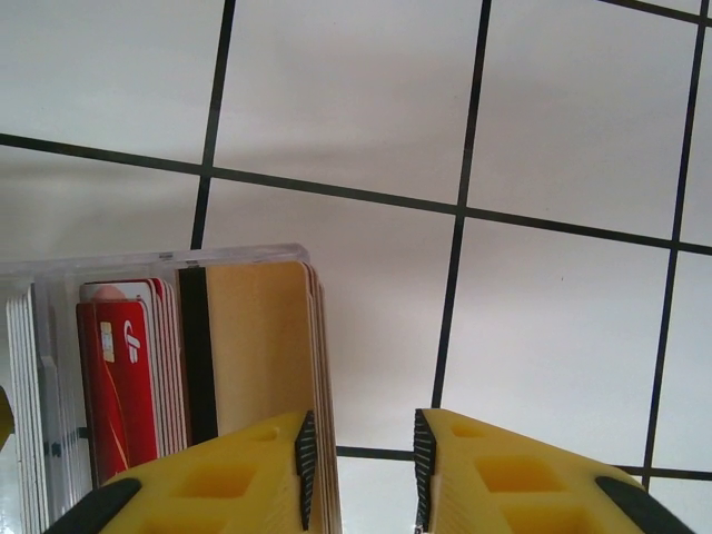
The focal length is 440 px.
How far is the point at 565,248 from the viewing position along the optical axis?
7.27 inches

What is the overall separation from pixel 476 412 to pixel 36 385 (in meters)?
0.150

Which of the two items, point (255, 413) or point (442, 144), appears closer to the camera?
point (255, 413)

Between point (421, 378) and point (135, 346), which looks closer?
point (135, 346)

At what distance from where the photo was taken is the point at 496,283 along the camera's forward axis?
0.180 meters

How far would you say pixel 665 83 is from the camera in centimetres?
19.1

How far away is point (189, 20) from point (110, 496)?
16.2cm

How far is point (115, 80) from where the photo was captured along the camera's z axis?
0.518ft

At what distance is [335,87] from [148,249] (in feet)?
0.306

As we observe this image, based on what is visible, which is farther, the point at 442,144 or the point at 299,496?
the point at 442,144

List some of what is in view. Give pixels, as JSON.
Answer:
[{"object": "red card", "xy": [117, 379]}, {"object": "credit cards", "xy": [256, 344]}]

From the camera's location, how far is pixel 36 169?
0.154 meters

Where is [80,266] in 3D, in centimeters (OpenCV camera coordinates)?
(-9.9, -0.2, 15.7)

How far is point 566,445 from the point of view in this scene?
186 millimetres

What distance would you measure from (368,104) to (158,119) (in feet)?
0.259

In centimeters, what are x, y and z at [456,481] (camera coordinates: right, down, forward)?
(1.5, 3.0, 6.3)

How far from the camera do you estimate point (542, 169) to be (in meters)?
0.183

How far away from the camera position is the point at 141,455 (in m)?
0.104
